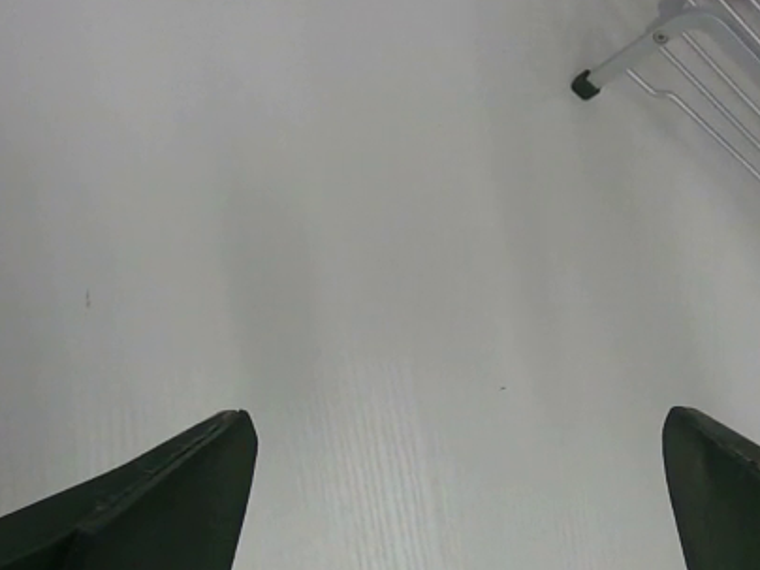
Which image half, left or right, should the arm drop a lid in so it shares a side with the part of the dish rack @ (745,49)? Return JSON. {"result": "right"}
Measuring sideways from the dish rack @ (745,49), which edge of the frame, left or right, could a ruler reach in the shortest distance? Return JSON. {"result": "right"}
